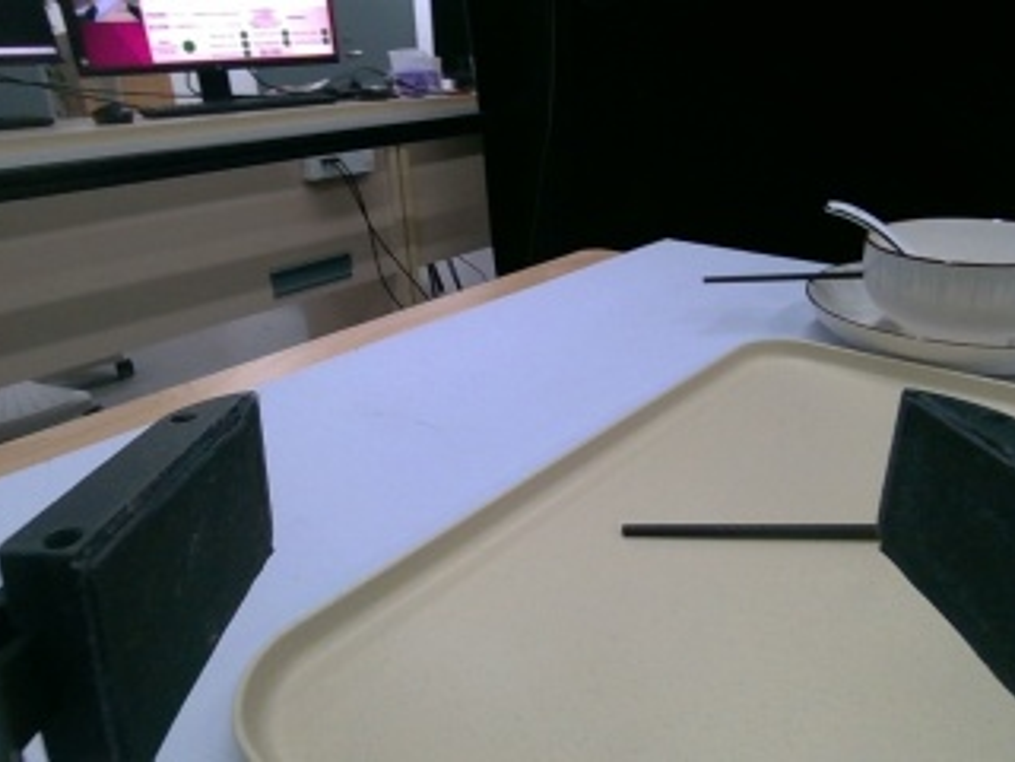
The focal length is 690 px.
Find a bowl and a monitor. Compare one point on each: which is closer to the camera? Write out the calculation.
Bowl: pixel (984, 280), depth ≈ 35.8 cm
Monitor: pixel (204, 39), depth ≈ 148.7 cm
Comparison: 35.8 < 148.7
Closer: bowl
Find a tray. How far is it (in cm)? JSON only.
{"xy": [550, 642], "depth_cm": 22.9}
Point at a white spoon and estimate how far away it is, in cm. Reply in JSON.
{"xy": [835, 207], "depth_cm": 44.1}
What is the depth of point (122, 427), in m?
0.43
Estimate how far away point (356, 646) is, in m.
0.23
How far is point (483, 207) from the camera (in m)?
1.74
